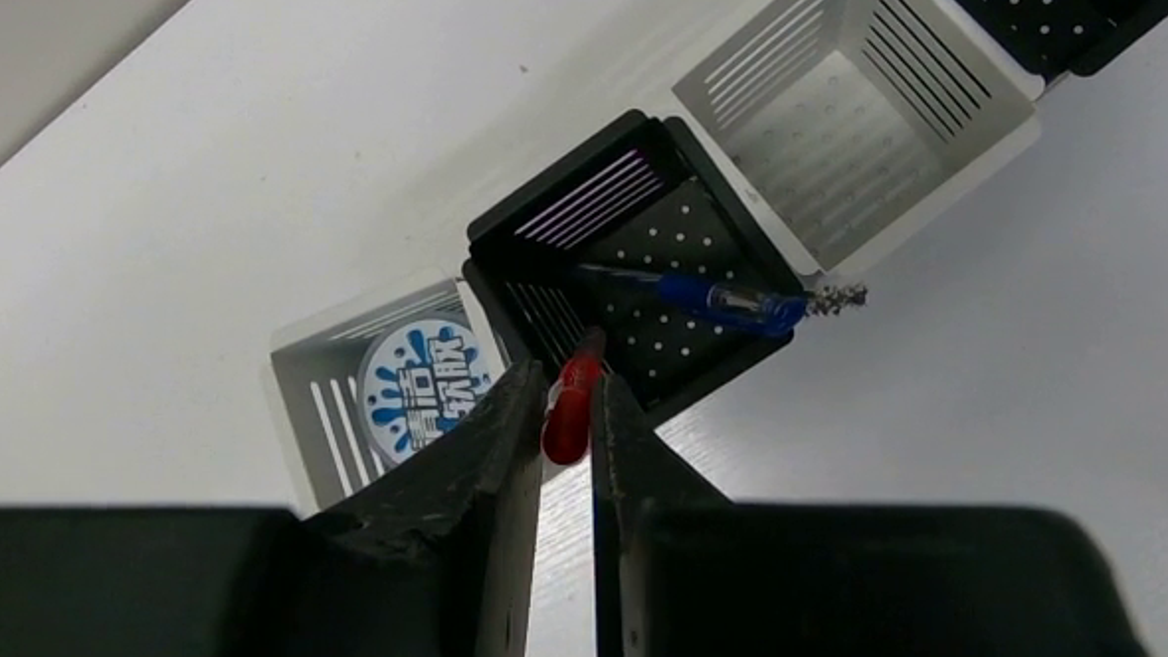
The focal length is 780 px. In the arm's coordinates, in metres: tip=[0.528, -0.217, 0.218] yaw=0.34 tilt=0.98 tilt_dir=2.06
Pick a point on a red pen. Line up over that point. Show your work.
Red pen: pixel (565, 434)
Spot straight below the gripper: (685, 374)
Gap right in the picture ≈ 0.004 m
Gap up in the picture ≈ -0.008 m
Picture right, in the arm's axes = (cos(yaw), sin(yaw)) = (cos(0.34), sin(0.34)) = (0.943, 0.333)
Picture up, in the arm's axes = (-sin(yaw), cos(yaw)) = (-0.333, 0.943)
Move = gap right × picture right + gap up × picture up = 0.004 × (0.943, 0.333) + (-0.008) × (-0.333, 0.943) = (0.006, -0.006) m
Target = tip + move = (0.528, -0.217) + (0.006, -0.006) = (0.534, -0.223) m
Length of the move = √(0.006² + (-0.006)²) = 0.008 m
Lined up already (within 0.02 m)? 0.008 < 0.02, so yes
